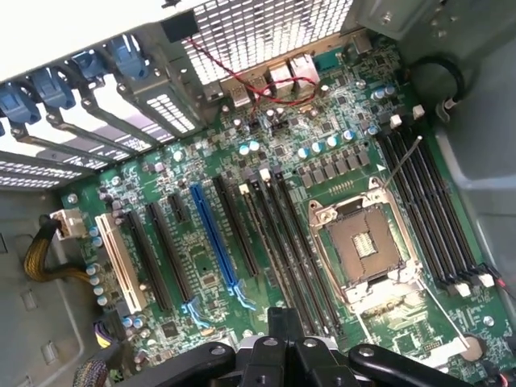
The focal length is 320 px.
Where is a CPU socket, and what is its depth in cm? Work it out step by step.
Position in the image: (361, 242)
Edges: (347, 200), (385, 303)
Span in pixels = √((385 - 347)² + (303 - 200)²) = 110 px
Real span ≈ 9.2 cm
Distance = focal length × real span / span in pixels = 320 × 9.2 / 110 = 26.8 cm
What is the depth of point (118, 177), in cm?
27.8
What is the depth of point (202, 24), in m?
0.167
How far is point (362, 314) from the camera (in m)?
0.273
